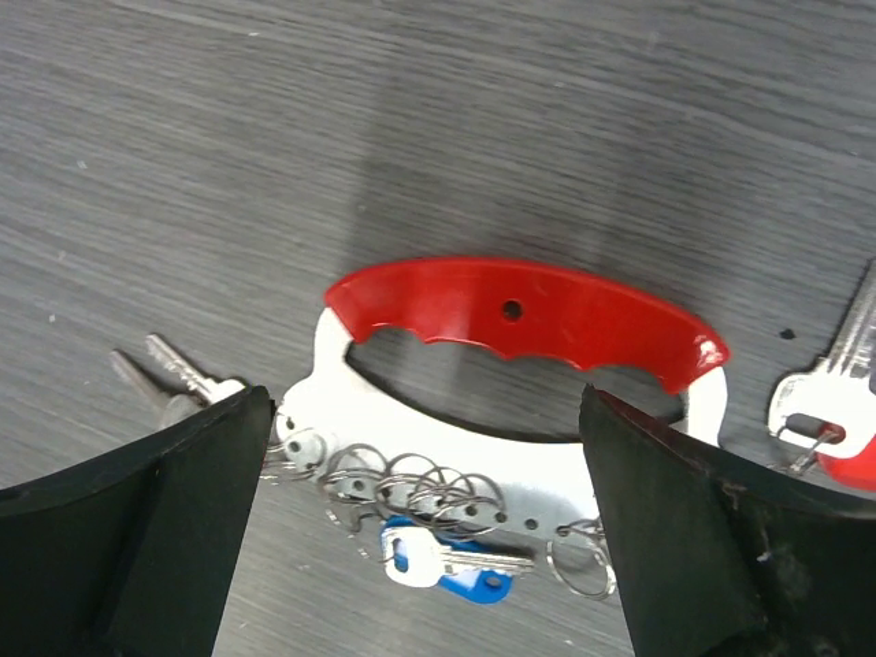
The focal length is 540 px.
Question: With scissors working down from the picture's top, which of the blue tag at x=482, y=587 or the red grip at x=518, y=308 do they reach first?
Answer: the red grip

Question: In pixel coordinates where y counts downward from the top row, which of the blue tag at x=482, y=587 or the red grip has the larger y value?
Answer: the blue tag

